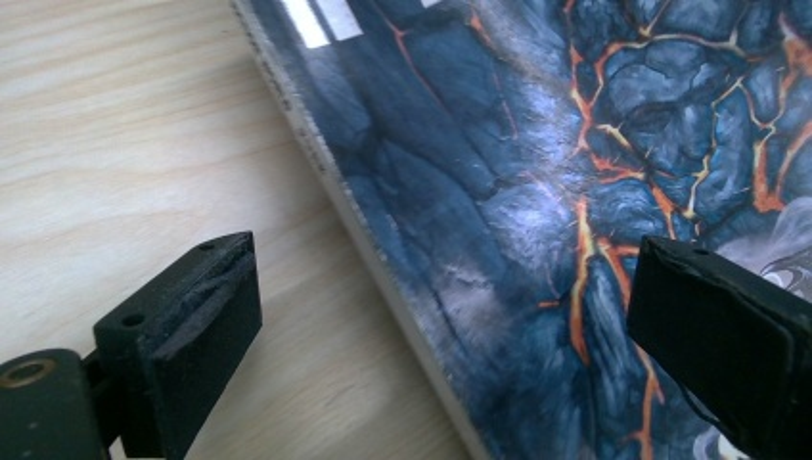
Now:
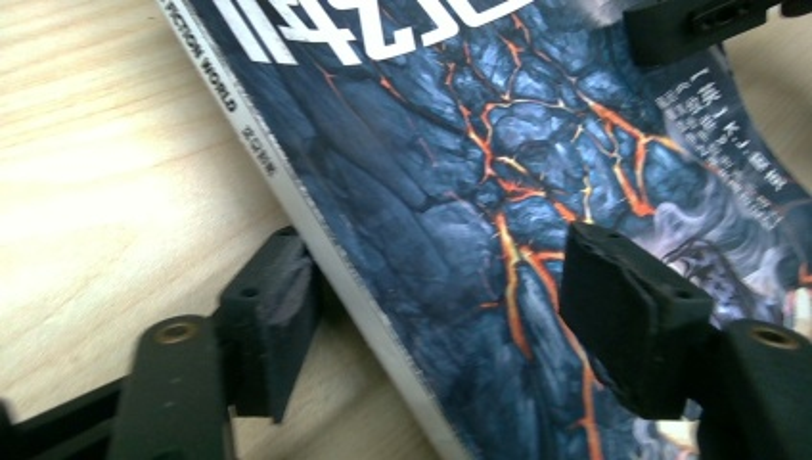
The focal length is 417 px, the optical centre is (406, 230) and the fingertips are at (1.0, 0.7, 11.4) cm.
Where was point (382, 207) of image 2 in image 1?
[436, 200]
